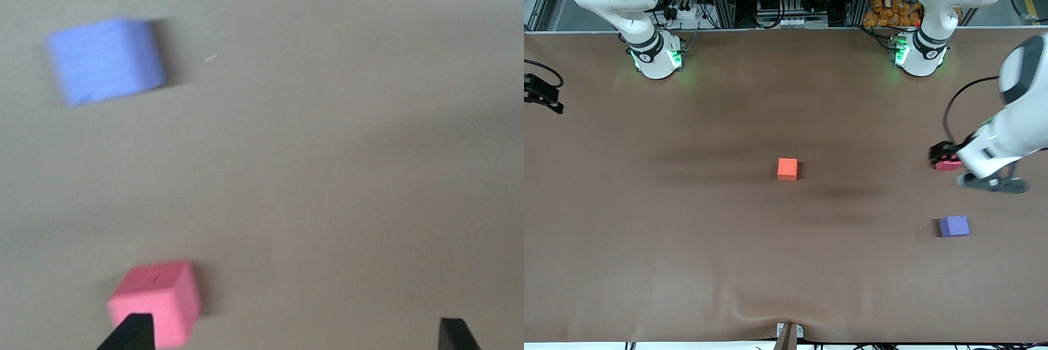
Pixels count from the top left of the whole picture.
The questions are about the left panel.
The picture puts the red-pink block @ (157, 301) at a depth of forty-four centimetres.
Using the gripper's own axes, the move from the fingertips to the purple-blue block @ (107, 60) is seventeen centimetres to the left, twelve centimetres up and twenty-three centimetres forward.
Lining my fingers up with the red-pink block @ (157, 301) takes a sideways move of fifteen centimetres to the left.
